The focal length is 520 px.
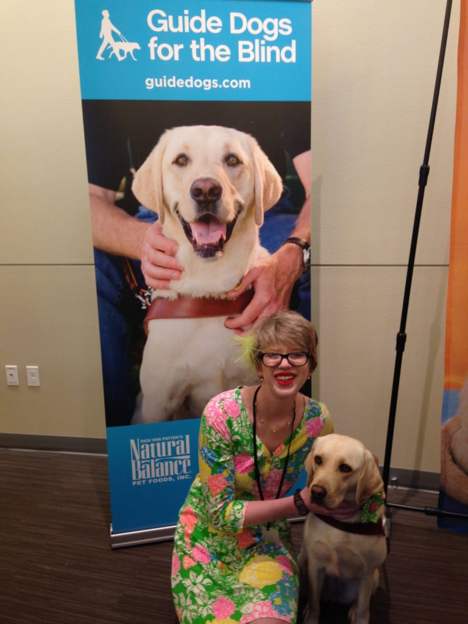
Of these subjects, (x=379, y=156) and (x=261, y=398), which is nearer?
(x=261, y=398)

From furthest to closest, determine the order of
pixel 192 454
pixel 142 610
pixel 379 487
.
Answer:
pixel 192 454, pixel 142 610, pixel 379 487

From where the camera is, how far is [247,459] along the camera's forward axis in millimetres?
1576

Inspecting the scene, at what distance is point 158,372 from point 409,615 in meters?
1.31

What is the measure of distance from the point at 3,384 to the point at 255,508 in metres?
2.13

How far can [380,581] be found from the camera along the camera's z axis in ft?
6.59

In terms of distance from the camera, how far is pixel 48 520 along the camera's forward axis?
2439 millimetres

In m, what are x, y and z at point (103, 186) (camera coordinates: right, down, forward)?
(-0.52, -0.50, 2.07)

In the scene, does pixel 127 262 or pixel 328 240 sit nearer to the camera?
pixel 127 262

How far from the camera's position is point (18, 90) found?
267 centimetres

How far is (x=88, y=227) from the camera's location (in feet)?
9.14

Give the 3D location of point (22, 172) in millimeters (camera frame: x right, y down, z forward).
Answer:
(-1128, -745, 2771)

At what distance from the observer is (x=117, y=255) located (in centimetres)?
212

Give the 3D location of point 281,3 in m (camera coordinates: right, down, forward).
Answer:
(0.19, -1.19, 2.01)

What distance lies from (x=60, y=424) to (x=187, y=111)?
1960mm

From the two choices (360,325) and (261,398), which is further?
(360,325)

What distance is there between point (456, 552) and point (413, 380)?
0.79 meters

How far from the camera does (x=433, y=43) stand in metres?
2.30

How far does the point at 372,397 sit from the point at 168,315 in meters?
1.17

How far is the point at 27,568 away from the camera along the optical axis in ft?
6.90

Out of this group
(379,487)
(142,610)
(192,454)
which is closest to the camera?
(379,487)

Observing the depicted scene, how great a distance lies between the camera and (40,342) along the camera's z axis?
297 cm

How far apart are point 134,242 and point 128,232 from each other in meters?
0.05
